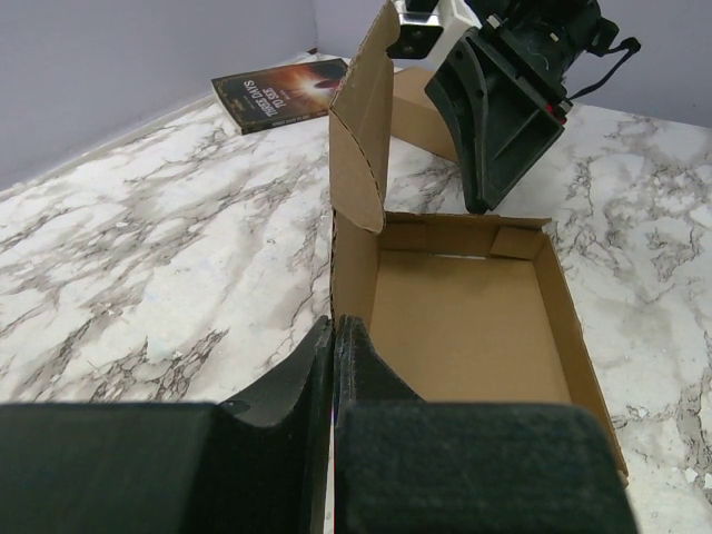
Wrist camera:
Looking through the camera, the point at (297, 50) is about 0.794 metres away.
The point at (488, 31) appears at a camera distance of 0.303 metres.
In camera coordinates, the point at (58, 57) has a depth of 0.483 metres.
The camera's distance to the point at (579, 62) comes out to 0.612 metres.
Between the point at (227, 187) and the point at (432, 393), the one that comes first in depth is the point at (432, 393).
